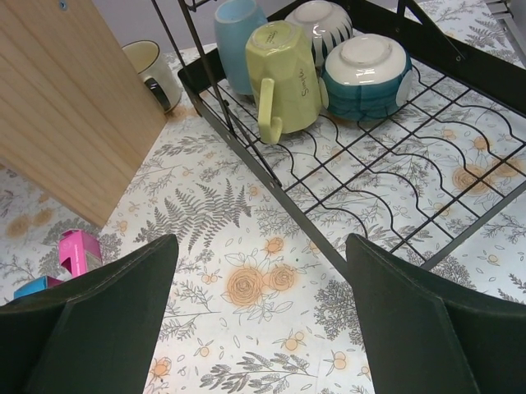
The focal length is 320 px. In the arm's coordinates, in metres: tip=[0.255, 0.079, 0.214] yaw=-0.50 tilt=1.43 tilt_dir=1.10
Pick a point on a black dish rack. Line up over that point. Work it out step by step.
Black dish rack: pixel (479, 73)
Where the gripper would land: (307, 326)
Offset right in the picture ≈ 0.225 m
Offset up in the picture ≈ 0.263 m
Picture right, in the arm's axes = (cos(yaw), sin(yaw)) = (cos(-0.50), sin(-0.50)) = (0.878, -0.479)
Picture up, in the arm's axes = (-sin(yaw), cos(yaw)) = (0.479, 0.878)
Move = offset right * picture right + offset up * picture up = 0.225 * (0.878, -0.479) + 0.263 * (0.479, 0.878) = (0.324, 0.123) m
Target = tip + move = (0.255, 0.079) + (0.324, 0.123) = (0.579, 0.202) m
Length of the move = sqrt(0.324^2 + 0.123^2) = 0.347 m
Lined up before moving (within 0.02 m)? 0.347 >= 0.02, so no
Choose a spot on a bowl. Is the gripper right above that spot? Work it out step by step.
Bowl: pixel (366, 80)
Where the gripper would land: (307, 326)
Offset right in the picture ≈ 0.092 m
Offset up in the picture ≈ 0.246 m
Picture right, in the arm's axes = (cos(yaw), sin(yaw)) = (cos(-0.50), sin(-0.50)) = (0.878, -0.479)
Picture up, in the arm's axes = (-sin(yaw), cos(yaw)) = (0.479, 0.878)
Move = offset right * picture right + offset up * picture up = 0.092 * (0.878, -0.479) + 0.246 * (0.479, 0.878) = (0.199, 0.172) m
Target = tip + move = (0.255, 0.079) + (0.199, 0.172) = (0.454, 0.251) m
Length of the move = sqrt(0.199^2 + 0.172^2) = 0.263 m
Lined up (within 0.02 m)? 0.263 >= 0.02, so no
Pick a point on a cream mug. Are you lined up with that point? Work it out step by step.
Cream mug: pixel (143, 53)
Where the gripper would land: (307, 326)
Offset right in the picture ≈ -0.210 m
Offset up in the picture ≈ 0.380 m
Picture right, in the arm's axes = (cos(yaw), sin(yaw)) = (cos(-0.50), sin(-0.50)) = (0.878, -0.479)
Picture up, in the arm's axes = (-sin(yaw), cos(yaw)) = (0.479, 0.878)
Move = offset right * picture right + offset up * picture up = -0.210 * (0.878, -0.479) + 0.380 * (0.479, 0.878) = (-0.002, 0.434) m
Target = tip + move = (0.255, 0.079) + (-0.002, 0.434) = (0.253, 0.513) m
Length of the move = sqrt((-0.002)^2 + 0.434^2) = 0.434 m
Lined up (within 0.02 m)? 0.434 >= 0.02, so no
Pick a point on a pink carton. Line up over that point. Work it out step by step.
Pink carton: pixel (79, 249)
Where the gripper would land: (307, 326)
Offset right in the picture ≈ -0.258 m
Offset up in the picture ≈ 0.088 m
Picture right, in the arm's axes = (cos(yaw), sin(yaw)) = (cos(-0.50), sin(-0.50)) = (0.878, -0.479)
Picture up, in the arm's axes = (-sin(yaw), cos(yaw)) = (0.479, 0.878)
Move = offset right * picture right + offset up * picture up = -0.258 * (0.878, -0.479) + 0.088 * (0.479, 0.878) = (-0.184, 0.201) m
Target = tip + move = (0.255, 0.079) + (-0.184, 0.201) = (0.071, 0.280) m
Length of the move = sqrt((-0.184)^2 + 0.201^2) = 0.273 m
Lined up before moving (within 0.02 m)? 0.273 >= 0.02, so no
